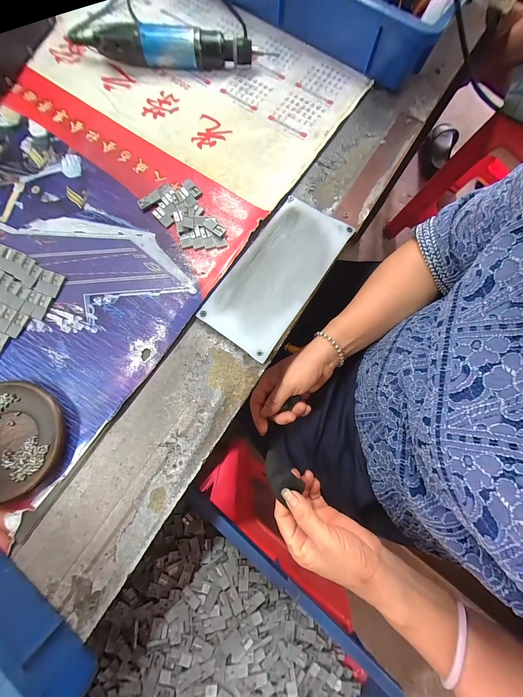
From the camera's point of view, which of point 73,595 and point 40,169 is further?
point 40,169

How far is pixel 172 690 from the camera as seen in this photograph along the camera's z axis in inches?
12.96

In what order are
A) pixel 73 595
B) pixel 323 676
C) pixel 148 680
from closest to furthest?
1. pixel 73 595
2. pixel 148 680
3. pixel 323 676

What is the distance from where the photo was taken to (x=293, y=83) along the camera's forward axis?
395mm

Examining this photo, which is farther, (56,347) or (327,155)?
(327,155)

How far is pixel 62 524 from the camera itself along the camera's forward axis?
0.265m

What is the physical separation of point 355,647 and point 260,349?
388mm

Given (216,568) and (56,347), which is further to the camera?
(216,568)

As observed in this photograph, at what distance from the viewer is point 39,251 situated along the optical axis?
324mm

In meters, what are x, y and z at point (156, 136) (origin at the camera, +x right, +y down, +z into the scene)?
(-0.142, -0.289, 0.365)

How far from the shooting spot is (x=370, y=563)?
25.9cm

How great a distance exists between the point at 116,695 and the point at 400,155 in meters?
0.792

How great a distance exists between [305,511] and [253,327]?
20.1cm

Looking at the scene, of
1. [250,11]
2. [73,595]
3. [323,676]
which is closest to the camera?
[73,595]

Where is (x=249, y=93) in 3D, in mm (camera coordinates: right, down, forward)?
(-18, -373, 392)

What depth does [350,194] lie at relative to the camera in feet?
1.125

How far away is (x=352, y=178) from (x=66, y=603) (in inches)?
22.17

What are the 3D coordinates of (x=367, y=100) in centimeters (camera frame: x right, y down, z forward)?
(15.0, -35.0, 37.9)

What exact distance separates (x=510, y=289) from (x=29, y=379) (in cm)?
46.4

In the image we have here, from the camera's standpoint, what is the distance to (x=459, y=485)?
0.644 feet

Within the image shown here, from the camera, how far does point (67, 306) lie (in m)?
0.311

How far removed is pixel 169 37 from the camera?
1.219 ft

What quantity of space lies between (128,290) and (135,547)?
0.271 metres
